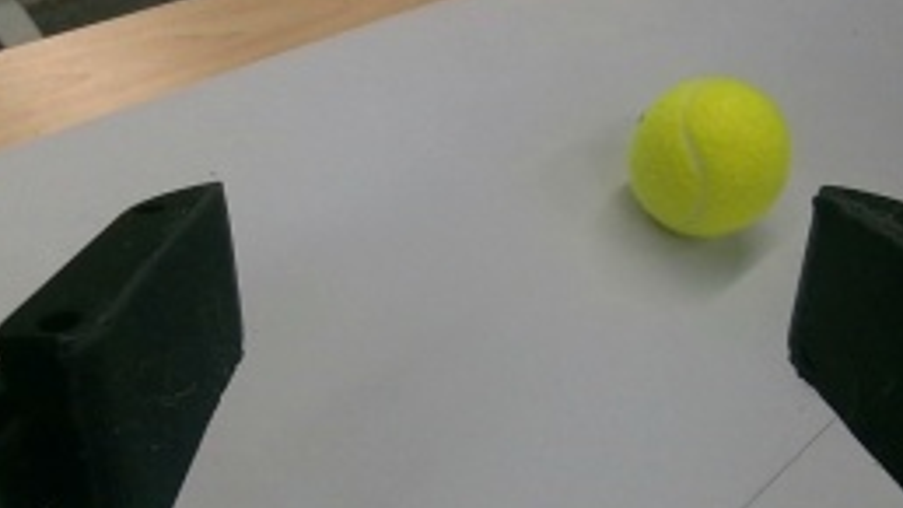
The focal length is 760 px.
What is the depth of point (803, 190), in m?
0.370
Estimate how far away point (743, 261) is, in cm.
33.5
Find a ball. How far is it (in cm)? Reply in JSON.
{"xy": [712, 152], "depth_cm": 29.4}
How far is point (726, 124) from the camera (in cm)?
29.5
